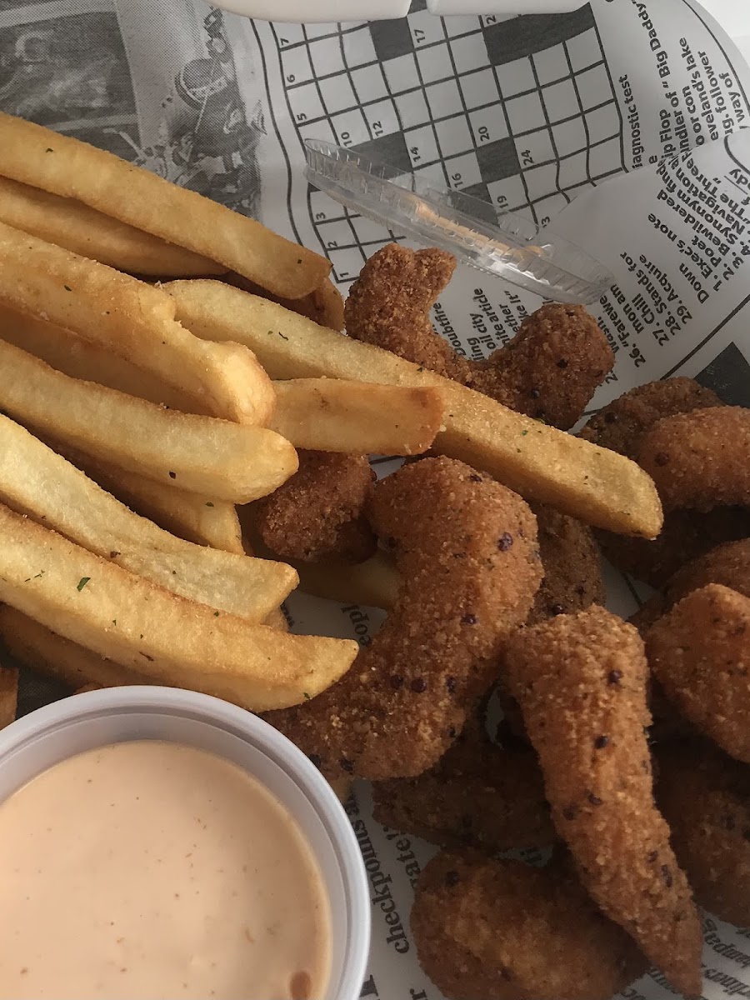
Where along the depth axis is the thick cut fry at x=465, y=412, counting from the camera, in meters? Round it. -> roughly 0.24 meters
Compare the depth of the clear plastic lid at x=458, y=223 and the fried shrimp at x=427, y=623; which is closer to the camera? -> the fried shrimp
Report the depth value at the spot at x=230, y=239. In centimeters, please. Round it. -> roughly 24 centimeters
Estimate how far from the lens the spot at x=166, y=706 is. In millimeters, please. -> roughly 221 millimeters
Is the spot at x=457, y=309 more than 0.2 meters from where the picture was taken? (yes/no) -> yes
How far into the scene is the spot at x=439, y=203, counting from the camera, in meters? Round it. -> roughly 0.29 meters
